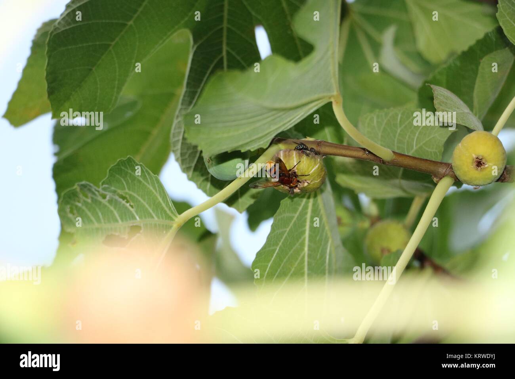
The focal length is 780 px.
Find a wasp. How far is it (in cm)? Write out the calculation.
Location: (281, 176)
Opposite edges: (250, 184), (307, 175)
Size in the image = √((307 - 250)² + (184 - 175)²) = 58 px
Physical size ≈ 2.9 cm
Distance = focal length × physical size / size in the image = 780 × 2.9 / 58 = 39.0 cm
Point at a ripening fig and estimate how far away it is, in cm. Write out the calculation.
Location: (294, 171)
Opposite edges: (250, 184), (325, 167)
Size in the image = √((325 - 250)² + (184 - 167)²) = 77 px
Physical size ≈ 3.8 cm
Distance = focal length × physical size / size in the image = 780 × 3.8 / 77 = 38.5 cm
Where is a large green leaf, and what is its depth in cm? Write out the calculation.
Location: (128, 121)
Opposite edges: (58, 192), (189, 37)
Size in the image = √((189 - 58)² + (192 - 37)²) = 203 px
Physical size ≈ 15.1 cm
Distance = focal length × physical size / size in the image = 780 × 15.1 / 203 = 58.0 cm
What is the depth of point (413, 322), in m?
0.539
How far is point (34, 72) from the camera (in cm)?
51.2
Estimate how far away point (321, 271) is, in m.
0.468
